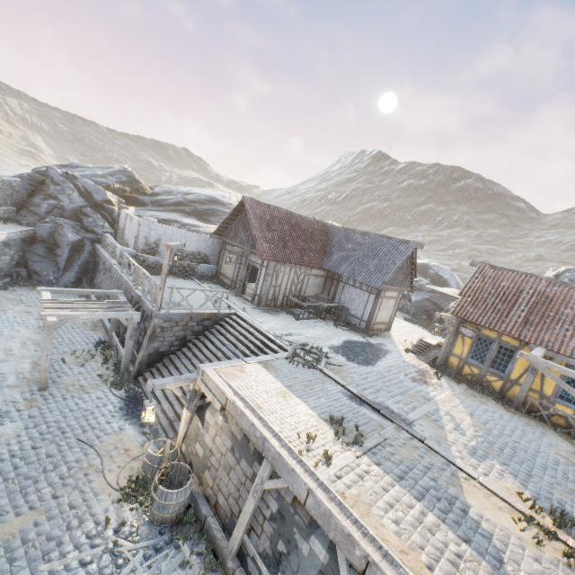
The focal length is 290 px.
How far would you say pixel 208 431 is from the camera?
856cm

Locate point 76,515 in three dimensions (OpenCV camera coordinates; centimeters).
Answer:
(-525, 568, 717)

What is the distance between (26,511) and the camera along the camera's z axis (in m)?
6.96

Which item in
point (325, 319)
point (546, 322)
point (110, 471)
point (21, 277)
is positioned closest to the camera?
point (110, 471)

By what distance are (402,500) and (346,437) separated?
1887 mm

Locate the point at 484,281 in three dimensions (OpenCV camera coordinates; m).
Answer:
(10.15, -0.30, 14.80)

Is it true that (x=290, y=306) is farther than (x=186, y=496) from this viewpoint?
Yes

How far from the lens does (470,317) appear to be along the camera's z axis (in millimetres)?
13812

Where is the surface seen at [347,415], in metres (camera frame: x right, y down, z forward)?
(1.80, 3.86, 8.67)

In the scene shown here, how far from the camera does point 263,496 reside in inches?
265

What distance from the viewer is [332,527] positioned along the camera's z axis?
5.28 metres

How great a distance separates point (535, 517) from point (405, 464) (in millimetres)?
2906

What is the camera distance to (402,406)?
10031 mm

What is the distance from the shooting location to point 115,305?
1242cm

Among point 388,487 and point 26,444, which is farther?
point 26,444

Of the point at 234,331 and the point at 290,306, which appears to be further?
the point at 290,306

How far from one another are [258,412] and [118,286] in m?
13.5

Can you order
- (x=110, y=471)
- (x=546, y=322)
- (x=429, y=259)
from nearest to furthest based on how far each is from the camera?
(x=110, y=471), (x=546, y=322), (x=429, y=259)

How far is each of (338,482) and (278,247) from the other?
12.8 meters

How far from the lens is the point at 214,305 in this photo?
14047 millimetres

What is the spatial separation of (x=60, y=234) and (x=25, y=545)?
2020 cm

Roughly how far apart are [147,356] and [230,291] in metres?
7.10

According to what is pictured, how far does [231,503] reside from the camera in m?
7.36
